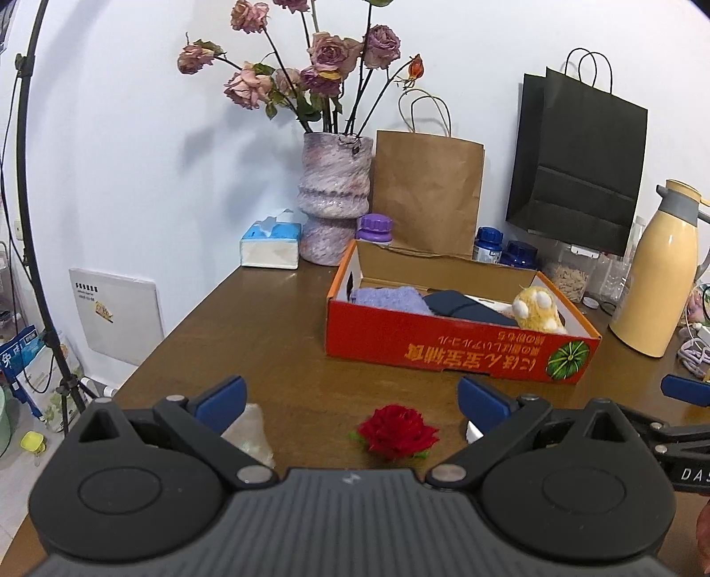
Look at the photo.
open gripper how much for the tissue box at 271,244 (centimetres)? 10.3 cm
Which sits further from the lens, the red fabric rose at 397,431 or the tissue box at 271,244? the tissue box
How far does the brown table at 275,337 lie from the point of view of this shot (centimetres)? 38.3 cm
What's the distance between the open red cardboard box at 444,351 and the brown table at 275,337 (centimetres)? 19.3 cm
